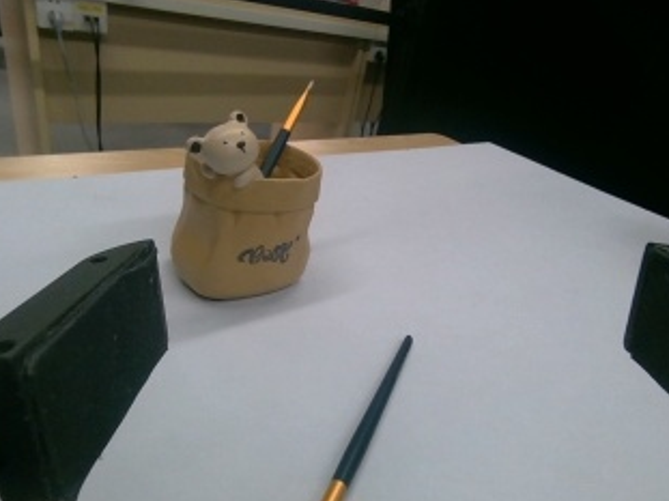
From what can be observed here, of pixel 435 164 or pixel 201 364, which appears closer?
pixel 201 364

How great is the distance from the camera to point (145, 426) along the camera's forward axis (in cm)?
19.4

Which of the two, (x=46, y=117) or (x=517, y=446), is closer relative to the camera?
(x=517, y=446)

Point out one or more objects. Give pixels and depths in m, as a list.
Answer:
- pencil [371,420]: 0.212 m

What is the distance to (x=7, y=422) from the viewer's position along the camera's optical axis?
0.189 ft

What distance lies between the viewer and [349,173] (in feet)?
1.648

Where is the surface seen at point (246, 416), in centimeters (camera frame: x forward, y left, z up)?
(20.8, 3.9, -7.4)

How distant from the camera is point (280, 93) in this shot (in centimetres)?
181.9

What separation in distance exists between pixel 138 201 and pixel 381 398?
0.803ft

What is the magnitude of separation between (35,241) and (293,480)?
0.723 feet

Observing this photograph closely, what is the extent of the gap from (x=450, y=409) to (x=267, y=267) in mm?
125

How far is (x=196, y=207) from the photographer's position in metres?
0.256

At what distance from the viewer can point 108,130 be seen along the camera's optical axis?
151.7 cm

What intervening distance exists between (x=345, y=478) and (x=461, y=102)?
148.6 cm

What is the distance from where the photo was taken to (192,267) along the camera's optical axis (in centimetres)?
26.3

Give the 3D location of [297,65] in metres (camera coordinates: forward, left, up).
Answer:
(1.791, 0.139, 0.708)

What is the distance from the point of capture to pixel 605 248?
0.455m

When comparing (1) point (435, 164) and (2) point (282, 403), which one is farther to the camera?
(1) point (435, 164)
